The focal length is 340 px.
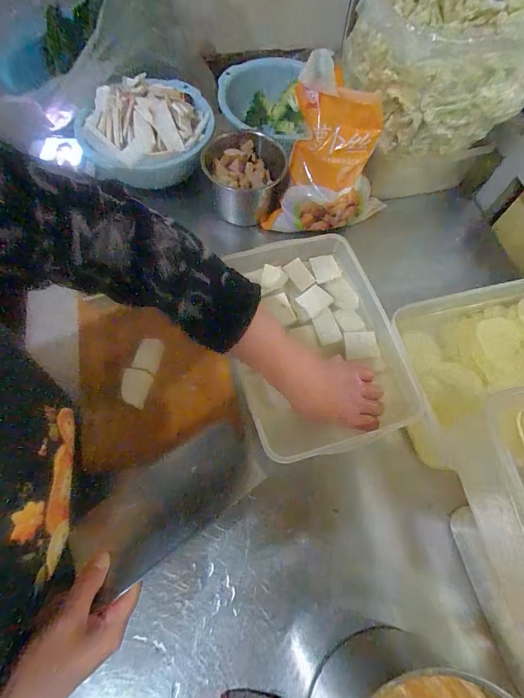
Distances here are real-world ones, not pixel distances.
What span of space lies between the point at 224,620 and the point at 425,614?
22.4 centimetres

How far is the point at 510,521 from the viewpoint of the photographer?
1.158 feet

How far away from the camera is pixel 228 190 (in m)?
0.541

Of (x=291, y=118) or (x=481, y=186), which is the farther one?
(x=291, y=118)

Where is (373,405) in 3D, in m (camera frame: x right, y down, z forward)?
(0.126, 0.064, 0.384)

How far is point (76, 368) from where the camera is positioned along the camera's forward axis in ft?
1.566

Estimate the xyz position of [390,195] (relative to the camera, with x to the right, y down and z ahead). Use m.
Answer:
(0.242, -0.292, 0.633)

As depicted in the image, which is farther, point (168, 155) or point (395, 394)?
point (168, 155)

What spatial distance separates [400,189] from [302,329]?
385 millimetres

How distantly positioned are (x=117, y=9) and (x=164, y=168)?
19.35 inches

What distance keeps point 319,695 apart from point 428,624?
0.136 m

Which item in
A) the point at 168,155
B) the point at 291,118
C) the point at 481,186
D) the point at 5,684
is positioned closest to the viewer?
the point at 5,684

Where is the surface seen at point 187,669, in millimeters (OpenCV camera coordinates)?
(-78, 333, 360)

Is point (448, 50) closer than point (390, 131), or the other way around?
point (448, 50)

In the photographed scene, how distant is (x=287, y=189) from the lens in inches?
20.23

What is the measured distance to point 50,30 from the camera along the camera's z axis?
69.6 cm

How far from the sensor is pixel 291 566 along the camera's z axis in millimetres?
402

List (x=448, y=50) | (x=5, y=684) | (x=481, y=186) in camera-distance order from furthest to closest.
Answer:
(x=481, y=186) > (x=448, y=50) > (x=5, y=684)

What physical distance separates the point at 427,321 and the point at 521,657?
1.225 ft

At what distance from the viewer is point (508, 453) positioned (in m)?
0.368

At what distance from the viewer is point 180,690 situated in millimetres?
352

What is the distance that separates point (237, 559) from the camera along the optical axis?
0.402 meters

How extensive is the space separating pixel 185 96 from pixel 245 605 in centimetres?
75.4
